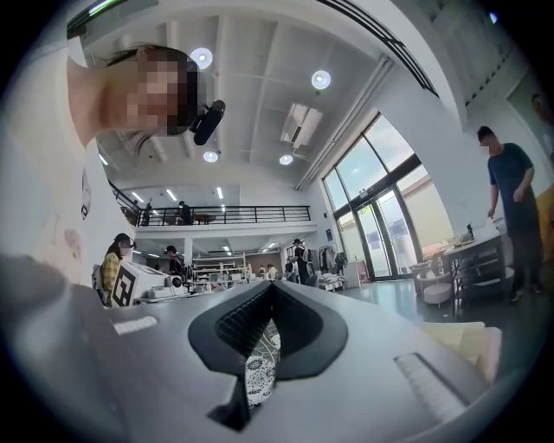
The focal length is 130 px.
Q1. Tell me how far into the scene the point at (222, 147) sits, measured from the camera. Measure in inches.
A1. 187.9in

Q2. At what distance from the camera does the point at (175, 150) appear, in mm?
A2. 4540mm

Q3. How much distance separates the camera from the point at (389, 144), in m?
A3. 2.502m

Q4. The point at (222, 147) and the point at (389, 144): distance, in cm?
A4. 573.0cm

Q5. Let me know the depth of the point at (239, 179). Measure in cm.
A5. 569.7cm

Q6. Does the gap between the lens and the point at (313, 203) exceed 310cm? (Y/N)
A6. Y

